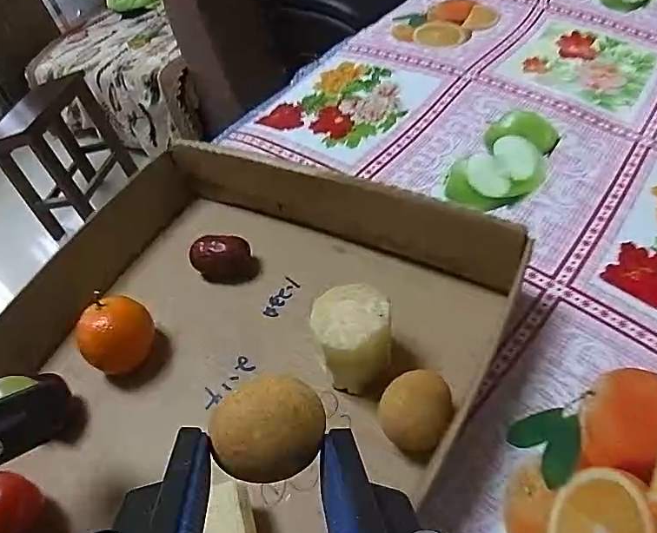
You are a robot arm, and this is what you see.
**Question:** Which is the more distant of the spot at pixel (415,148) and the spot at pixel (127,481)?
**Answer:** That would be the spot at pixel (415,148).

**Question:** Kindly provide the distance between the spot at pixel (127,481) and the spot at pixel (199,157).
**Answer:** Around 172 millimetres.

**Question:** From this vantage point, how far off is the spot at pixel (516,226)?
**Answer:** 198 millimetres from the camera.

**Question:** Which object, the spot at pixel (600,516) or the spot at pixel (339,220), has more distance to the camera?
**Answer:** The spot at pixel (339,220) is more distant.

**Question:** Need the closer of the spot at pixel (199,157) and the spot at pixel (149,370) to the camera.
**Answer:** Pretty sure it's the spot at pixel (149,370).

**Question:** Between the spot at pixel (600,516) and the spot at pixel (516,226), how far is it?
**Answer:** approx 111 millimetres

